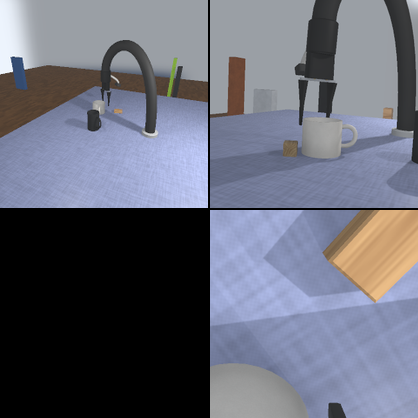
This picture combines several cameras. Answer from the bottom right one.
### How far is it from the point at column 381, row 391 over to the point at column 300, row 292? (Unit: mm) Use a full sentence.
A straight line from the point at column 381, row 391 to the point at column 300, row 292 would be 77mm long.

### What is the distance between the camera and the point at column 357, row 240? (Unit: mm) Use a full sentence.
From where the picture was taken, the point at column 357, row 240 is about 161mm away.

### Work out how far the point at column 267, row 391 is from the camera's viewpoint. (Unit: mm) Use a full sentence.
The point at column 267, row 391 is at a depth of 182mm.

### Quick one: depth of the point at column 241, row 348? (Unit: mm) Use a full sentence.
The camera sees the point at column 241, row 348 at a depth of 197mm.

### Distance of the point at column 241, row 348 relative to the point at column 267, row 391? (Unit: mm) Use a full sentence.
The actual distance between the point at column 267, row 391 and the point at column 241, row 348 is close to 30mm.

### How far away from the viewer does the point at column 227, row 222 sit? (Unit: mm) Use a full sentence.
Seen from the camera, the point at column 227, row 222 lies at a depth of 173mm.

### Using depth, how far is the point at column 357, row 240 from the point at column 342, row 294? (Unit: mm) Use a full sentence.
distance from the point at column 357, row 240 to the point at column 342, row 294 is roughly 39mm

